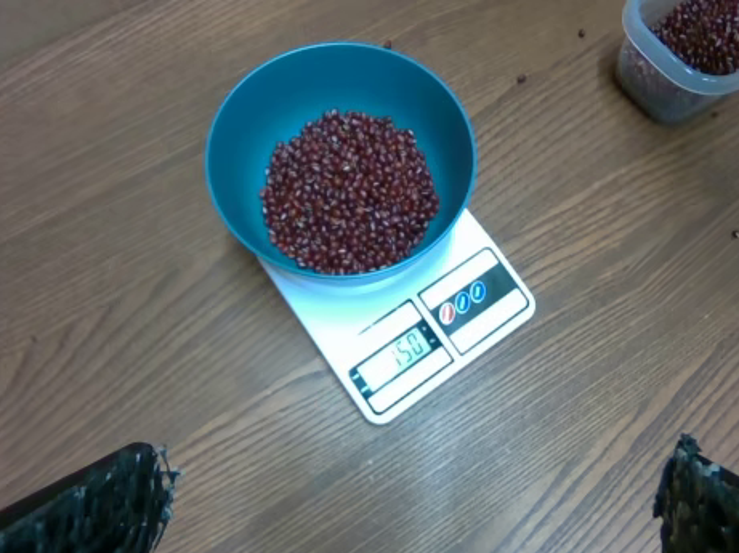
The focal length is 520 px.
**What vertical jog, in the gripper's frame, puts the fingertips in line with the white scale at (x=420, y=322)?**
down: 11.5 cm

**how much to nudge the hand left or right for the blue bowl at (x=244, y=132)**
left: 11.7 cm

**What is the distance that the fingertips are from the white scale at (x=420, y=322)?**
28.3 cm

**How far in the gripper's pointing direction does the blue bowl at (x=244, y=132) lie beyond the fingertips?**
28.9 cm

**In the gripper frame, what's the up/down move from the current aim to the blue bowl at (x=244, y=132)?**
up: 1.4 cm

